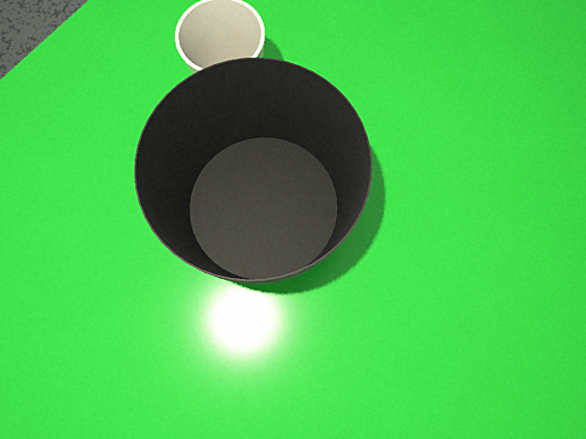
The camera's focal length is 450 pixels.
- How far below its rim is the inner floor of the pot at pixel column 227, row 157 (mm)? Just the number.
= 118
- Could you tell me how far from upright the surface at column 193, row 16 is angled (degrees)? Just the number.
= 8
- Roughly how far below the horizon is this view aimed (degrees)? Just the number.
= 76
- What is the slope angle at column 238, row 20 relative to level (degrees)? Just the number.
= 83
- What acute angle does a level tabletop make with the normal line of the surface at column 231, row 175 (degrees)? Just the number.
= 90
